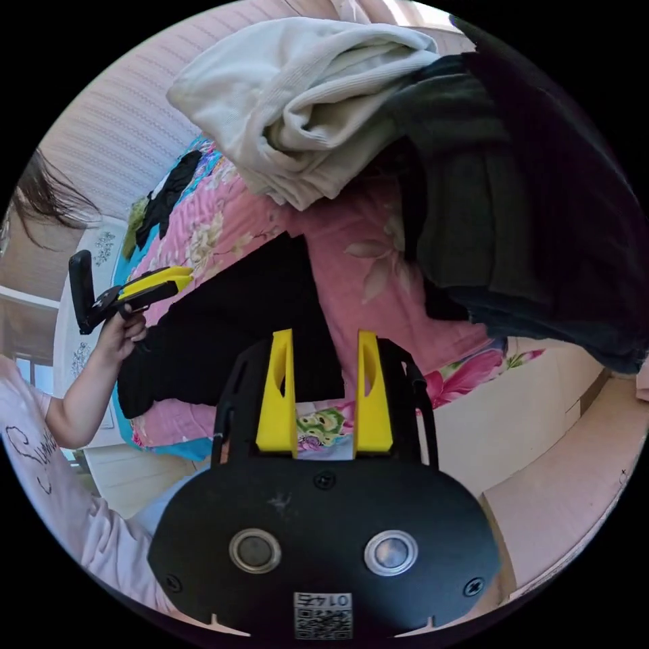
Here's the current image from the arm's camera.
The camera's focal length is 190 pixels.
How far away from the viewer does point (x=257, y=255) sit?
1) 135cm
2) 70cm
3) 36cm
3

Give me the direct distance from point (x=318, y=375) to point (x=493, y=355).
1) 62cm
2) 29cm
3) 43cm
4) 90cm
2

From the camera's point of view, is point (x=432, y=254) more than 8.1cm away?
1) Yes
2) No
1

